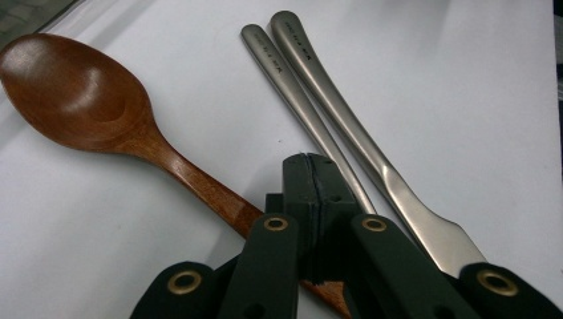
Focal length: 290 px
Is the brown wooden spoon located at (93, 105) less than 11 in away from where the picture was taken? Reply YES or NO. YES
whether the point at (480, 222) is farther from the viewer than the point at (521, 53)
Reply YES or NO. NO
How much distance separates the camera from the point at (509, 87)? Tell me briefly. 6.2 in or so.
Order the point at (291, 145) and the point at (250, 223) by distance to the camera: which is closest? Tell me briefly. The point at (250, 223) is in front.
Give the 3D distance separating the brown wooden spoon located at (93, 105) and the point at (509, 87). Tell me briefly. Somewhere around 8.1 in.
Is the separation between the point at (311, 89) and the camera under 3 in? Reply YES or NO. NO
